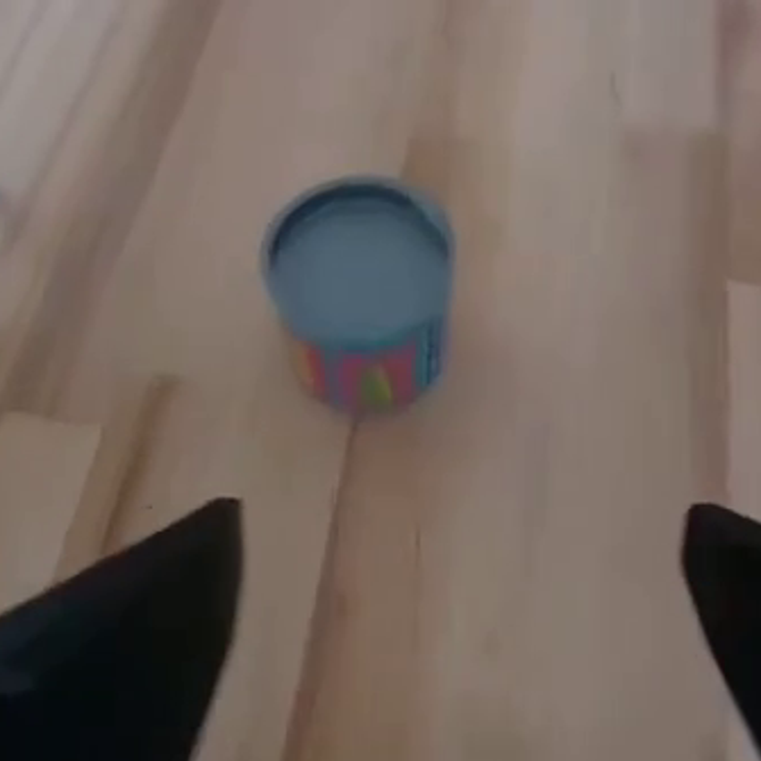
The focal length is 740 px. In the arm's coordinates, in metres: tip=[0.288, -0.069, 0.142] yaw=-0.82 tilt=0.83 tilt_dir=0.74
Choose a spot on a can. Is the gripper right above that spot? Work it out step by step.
Can: pixel (357, 239)
Going straight down, the gripper lands at: (437, 682)
Error right in the picture ≈ -0.027 m
Error up in the picture ≈ 0.132 m
Picture right, in the arm's axes = (cos(yaw), sin(yaw)) = (cos(-0.82), sin(-0.82)) = (0.682, -0.731)
Picture up, in the arm's axes = (-sin(yaw), cos(yaw)) = (0.731, 0.682)
Move = error right × picture right + error up × picture up = -0.027 × (0.682, -0.731) + 0.132 × (0.731, 0.682) = (0.078, 0.110) m
Goal = tip + move = (0.288, -0.069) + (0.078, 0.110) = (0.366, 0.041) m
Length of the move = √(0.078² + 0.110²) = 0.135 m
Lined up (within 0.02 m)? 0.135 ≥ 0.02, so no
